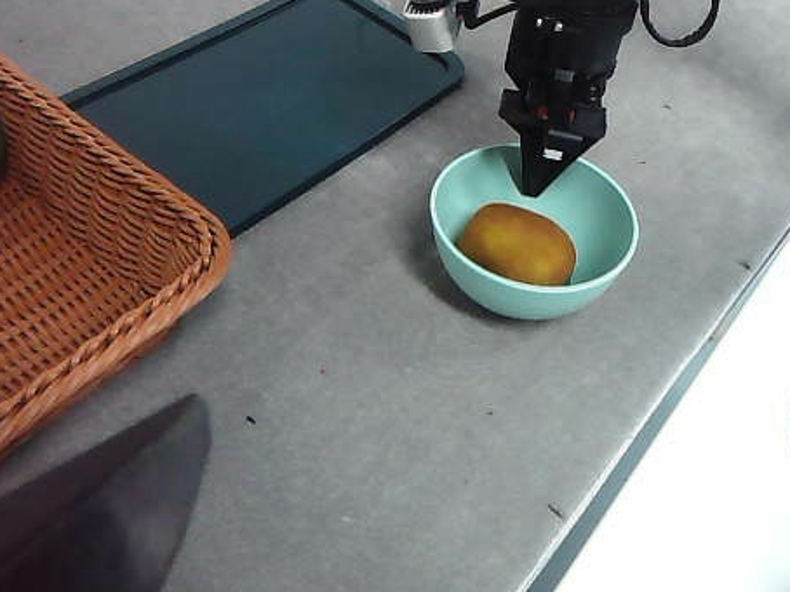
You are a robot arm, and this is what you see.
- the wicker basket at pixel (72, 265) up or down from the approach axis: Down.
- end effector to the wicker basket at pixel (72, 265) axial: 288 mm.
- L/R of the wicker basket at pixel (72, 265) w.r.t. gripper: Left.
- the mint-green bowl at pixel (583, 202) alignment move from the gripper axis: Right: 47 mm, down: 87 mm.
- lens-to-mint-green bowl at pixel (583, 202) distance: 483 mm.
